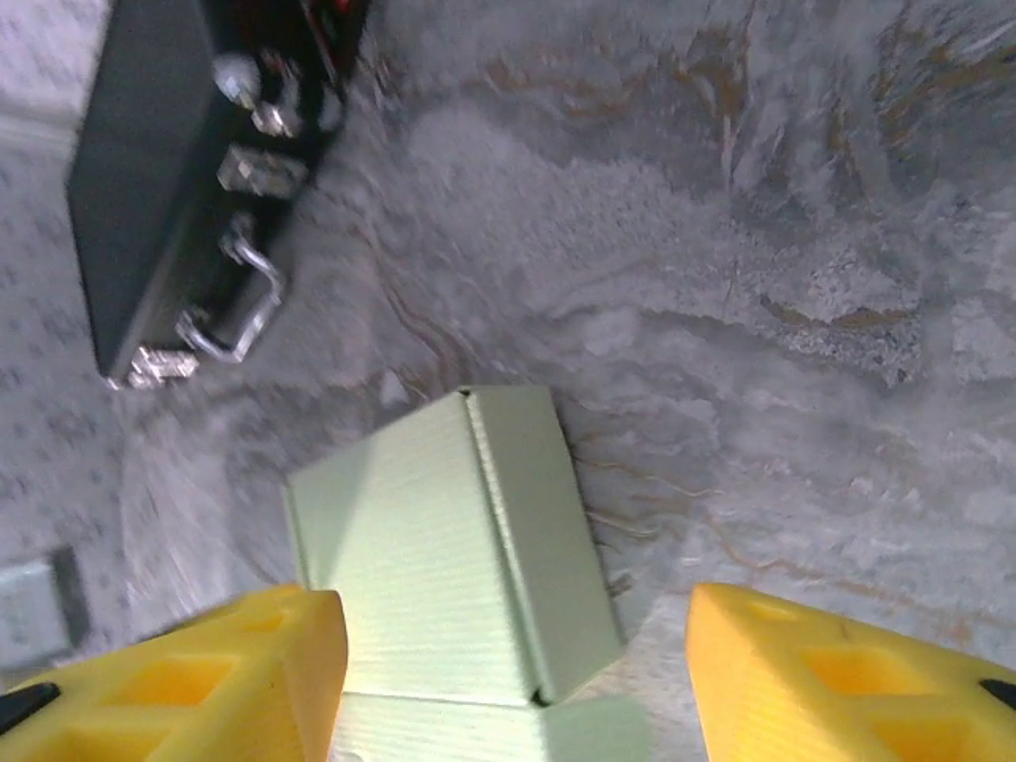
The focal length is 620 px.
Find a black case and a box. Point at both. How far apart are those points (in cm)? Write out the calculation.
Black case: pixel (216, 102), depth: about 29.7 cm
Box: pixel (446, 527), depth: about 21.1 cm
Offset across the image: about 22.1 cm
Depth offset = 29.7 - 21.1 = 8.6 cm
Distance = sqrt(offset across the image^2 + depth offset^2) = sqrt(22.1^2 + 8.6^2) = 23.7 cm
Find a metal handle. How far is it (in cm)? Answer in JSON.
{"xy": [234, 245], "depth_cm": 36.9}
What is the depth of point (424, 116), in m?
0.289
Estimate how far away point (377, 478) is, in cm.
24.1
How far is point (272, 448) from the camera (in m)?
0.408
